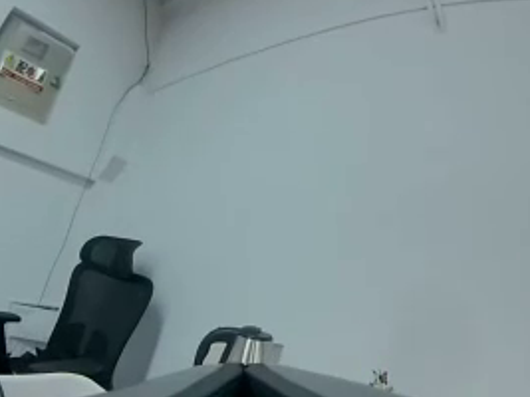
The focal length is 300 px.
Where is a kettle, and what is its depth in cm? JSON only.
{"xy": [249, 346], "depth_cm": 69.2}
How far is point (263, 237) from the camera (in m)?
1.035
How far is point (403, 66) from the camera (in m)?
0.849
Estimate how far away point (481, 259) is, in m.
0.623
